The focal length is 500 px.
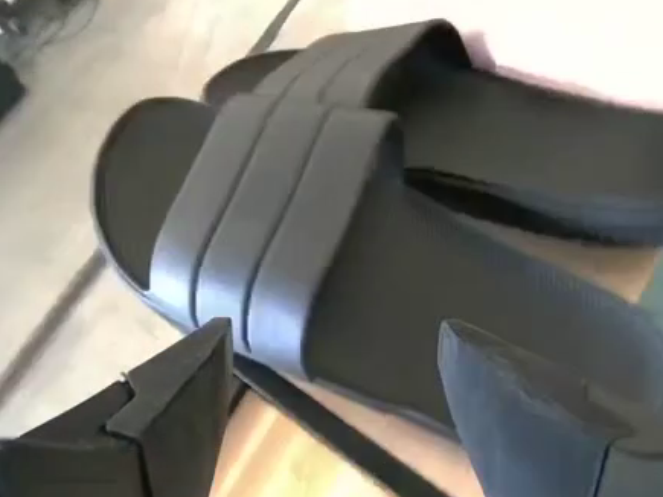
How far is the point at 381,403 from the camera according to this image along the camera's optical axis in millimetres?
203

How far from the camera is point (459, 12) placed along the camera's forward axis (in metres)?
0.308

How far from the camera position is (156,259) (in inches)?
8.44

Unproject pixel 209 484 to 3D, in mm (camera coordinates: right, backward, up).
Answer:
(-22, -85, -42)

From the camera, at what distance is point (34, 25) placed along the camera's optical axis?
100.27 inches

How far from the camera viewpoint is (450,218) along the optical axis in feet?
0.754

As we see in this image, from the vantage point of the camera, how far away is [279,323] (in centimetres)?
19.7

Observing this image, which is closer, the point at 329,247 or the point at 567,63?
the point at 329,247

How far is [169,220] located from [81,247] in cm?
166.7

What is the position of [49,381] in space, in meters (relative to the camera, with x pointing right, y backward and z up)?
(-0.866, -1.440, -0.410)

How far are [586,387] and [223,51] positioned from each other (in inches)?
86.40

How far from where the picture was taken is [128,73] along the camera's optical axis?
211.5 centimetres

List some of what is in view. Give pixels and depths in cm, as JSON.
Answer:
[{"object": "outer black slide", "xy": [304, 279], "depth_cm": 19.7}]

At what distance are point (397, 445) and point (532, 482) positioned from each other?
0.481 feet

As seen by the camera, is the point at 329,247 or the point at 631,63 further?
the point at 631,63

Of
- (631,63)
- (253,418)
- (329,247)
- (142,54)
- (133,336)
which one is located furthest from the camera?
(142,54)

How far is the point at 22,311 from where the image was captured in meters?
1.595

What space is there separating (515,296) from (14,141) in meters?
2.422
